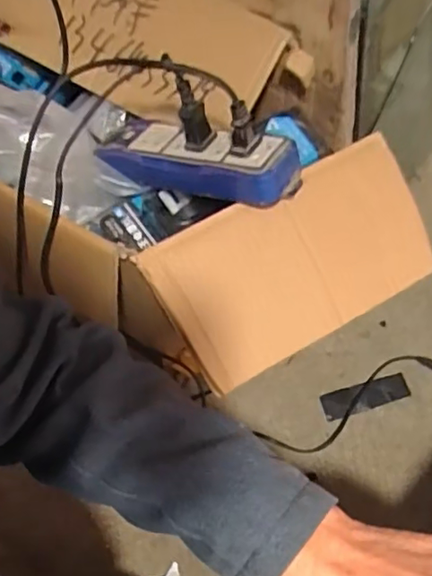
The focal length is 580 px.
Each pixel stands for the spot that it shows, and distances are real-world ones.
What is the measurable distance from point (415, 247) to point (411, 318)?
0.278 metres

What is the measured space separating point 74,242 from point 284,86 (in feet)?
0.930

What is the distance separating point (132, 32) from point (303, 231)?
256 mm

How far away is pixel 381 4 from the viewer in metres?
0.602

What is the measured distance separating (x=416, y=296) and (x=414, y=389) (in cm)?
13.7

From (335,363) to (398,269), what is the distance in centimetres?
25.9

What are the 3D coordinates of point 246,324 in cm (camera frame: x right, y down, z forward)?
(2.7, 3.5, 50.2)

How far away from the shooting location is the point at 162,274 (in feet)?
1.600

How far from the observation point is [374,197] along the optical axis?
51.1 cm

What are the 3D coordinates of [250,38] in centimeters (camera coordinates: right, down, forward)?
(3.5, -21.6, 58.6)

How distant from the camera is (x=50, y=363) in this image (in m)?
0.348

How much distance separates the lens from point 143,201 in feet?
1.905

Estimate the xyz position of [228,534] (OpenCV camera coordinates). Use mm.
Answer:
(7, 139, 306)

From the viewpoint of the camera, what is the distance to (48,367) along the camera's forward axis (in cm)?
34.7

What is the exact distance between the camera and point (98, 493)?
13.75 inches

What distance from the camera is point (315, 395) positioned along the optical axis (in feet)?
2.397

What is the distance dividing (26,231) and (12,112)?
11.0 cm

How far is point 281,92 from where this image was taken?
64.7cm
